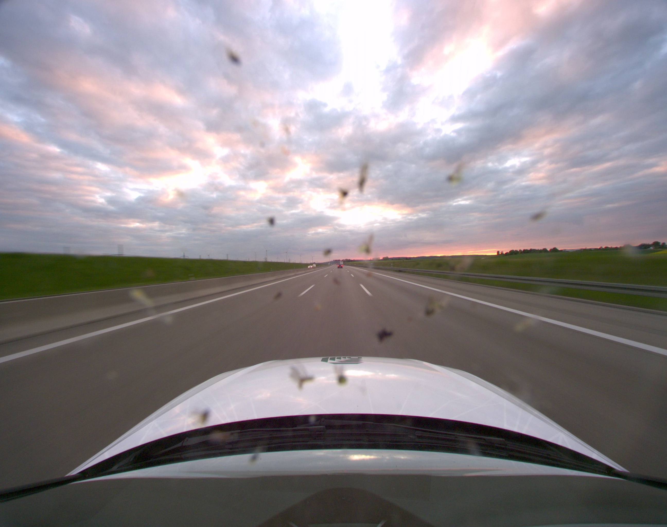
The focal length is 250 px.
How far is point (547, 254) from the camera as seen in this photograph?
16497 mm

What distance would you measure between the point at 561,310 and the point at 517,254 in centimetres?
1232

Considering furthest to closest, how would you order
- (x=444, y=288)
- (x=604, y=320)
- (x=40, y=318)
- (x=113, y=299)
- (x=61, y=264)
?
(x=61, y=264)
(x=444, y=288)
(x=113, y=299)
(x=604, y=320)
(x=40, y=318)

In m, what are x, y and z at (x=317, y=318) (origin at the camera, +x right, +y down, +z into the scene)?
(-0.58, 1.54, 6.91)

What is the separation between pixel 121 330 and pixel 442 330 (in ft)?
24.7

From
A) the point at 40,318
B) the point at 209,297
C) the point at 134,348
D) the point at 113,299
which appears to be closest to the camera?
the point at 134,348

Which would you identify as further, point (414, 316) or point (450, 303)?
point (450, 303)

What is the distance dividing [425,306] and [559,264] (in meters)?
10.6

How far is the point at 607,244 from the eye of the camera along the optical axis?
12.2 m

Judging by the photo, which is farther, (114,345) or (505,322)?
(505,322)

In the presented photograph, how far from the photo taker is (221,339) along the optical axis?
515cm

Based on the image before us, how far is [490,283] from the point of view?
15.2 meters

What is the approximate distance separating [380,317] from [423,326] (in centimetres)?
134

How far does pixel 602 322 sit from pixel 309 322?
7028mm

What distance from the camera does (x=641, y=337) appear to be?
474 centimetres

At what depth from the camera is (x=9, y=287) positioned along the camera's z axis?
70.8 feet

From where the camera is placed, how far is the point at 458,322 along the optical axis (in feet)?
20.4

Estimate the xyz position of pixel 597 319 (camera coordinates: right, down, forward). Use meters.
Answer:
(6.45, 1.41, 6.21)

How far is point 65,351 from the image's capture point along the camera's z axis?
450 cm

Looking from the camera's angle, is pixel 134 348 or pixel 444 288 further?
pixel 444 288

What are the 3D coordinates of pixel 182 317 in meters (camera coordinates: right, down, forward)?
(-4.63, 1.63, 7.44)

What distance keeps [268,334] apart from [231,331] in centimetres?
98

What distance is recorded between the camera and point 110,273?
32.1 metres
